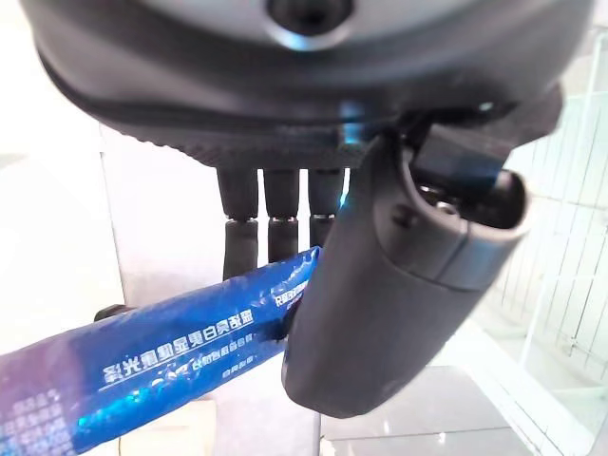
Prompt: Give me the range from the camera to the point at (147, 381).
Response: 0.085m

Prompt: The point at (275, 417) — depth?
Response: 0.594m

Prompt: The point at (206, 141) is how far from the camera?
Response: 0.061m

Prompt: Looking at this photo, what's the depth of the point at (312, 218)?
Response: 0.148m

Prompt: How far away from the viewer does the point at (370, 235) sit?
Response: 0.057m

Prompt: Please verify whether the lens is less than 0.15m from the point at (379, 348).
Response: Yes

